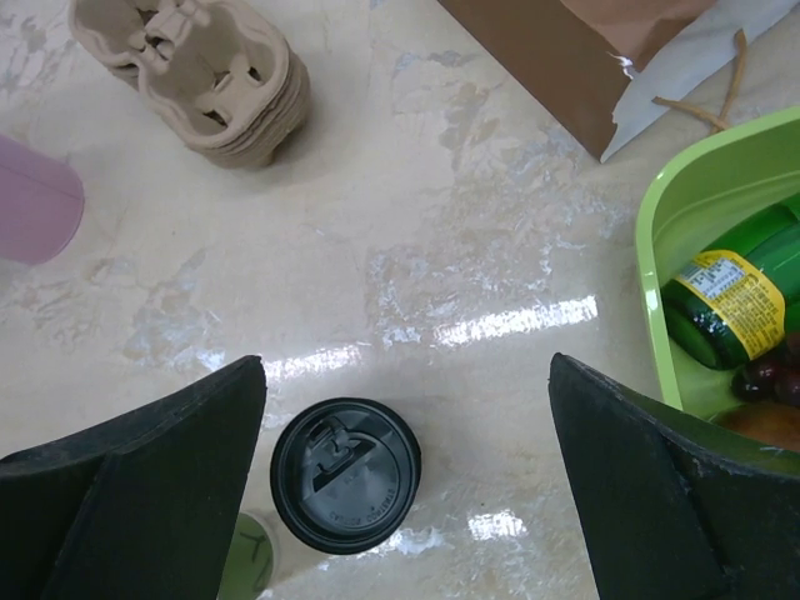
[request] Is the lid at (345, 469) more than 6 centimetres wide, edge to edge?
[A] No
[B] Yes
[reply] [B]
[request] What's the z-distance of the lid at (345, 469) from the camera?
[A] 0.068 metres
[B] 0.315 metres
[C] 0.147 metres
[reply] [B]
